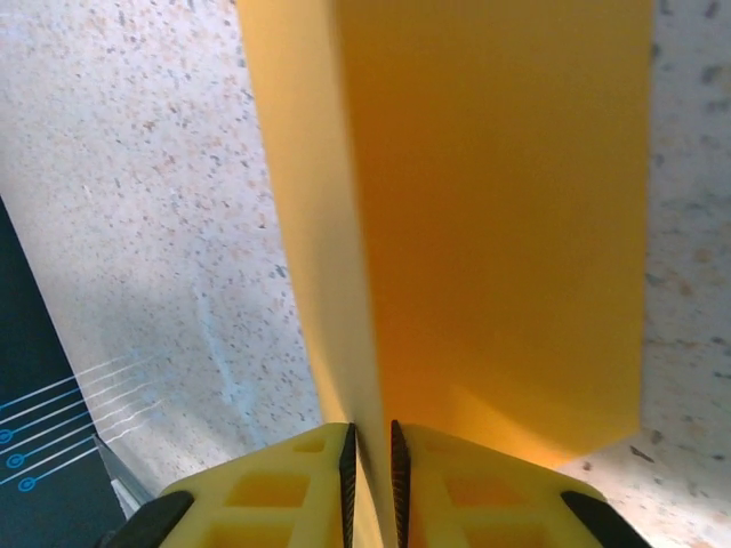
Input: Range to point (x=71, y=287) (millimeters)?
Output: 400 millimeters.
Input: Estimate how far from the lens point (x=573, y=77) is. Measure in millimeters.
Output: 65 millimeters.
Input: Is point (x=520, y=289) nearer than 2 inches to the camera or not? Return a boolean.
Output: False
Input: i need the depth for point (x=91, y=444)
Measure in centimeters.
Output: 62.0 centimeters.
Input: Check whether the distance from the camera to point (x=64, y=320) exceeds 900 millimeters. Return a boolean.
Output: False
